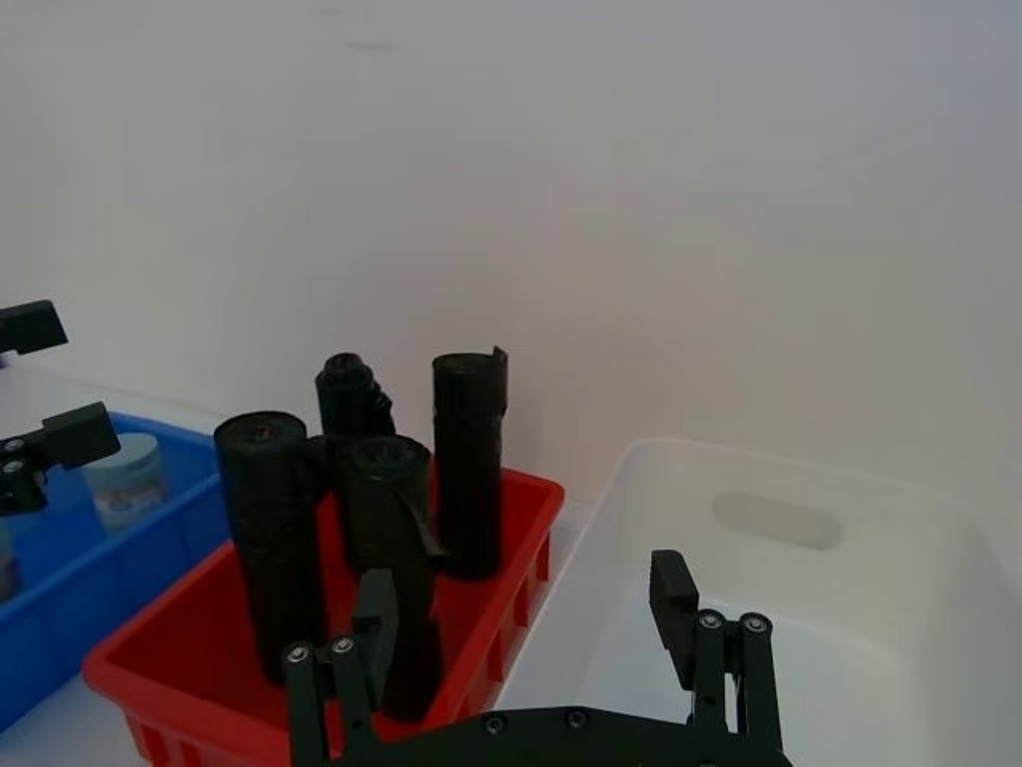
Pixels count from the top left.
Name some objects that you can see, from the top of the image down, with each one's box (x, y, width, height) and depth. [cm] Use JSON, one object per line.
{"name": "black plastic bag roll", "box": [433, 348, 75, 232], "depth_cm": 39.0}
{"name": "black plastic bag roll", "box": [316, 353, 78, 86], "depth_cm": 39.7}
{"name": "black plastic bag roll", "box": [214, 412, 113, 272], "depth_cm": 30.7}
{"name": "blue plastic basket", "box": [0, 414, 228, 316], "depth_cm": 35.9}
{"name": "small jar", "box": [83, 433, 85, 101], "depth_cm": 43.9}
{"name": "black plastic bag roll", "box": [335, 436, 109, 285], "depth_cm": 28.1}
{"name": "white plastic bin", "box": [498, 439, 524, 328], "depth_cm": 38.7}
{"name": "red plastic basket", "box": [83, 470, 481, 297], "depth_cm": 34.6}

